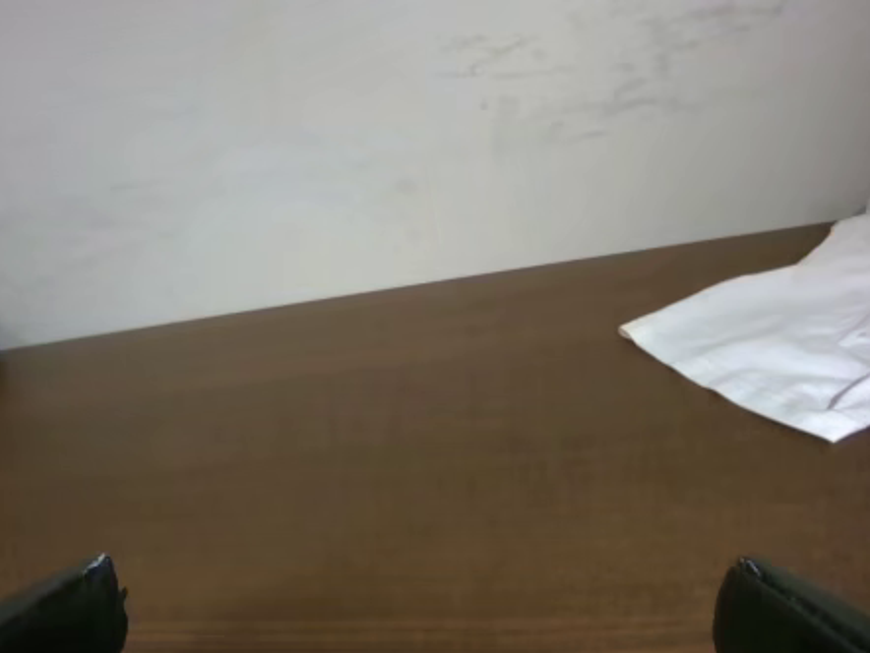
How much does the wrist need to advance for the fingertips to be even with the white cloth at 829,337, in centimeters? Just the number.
31.2
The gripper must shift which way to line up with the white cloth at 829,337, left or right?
right
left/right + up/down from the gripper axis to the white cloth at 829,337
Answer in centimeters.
right 26.6, then down 9.2
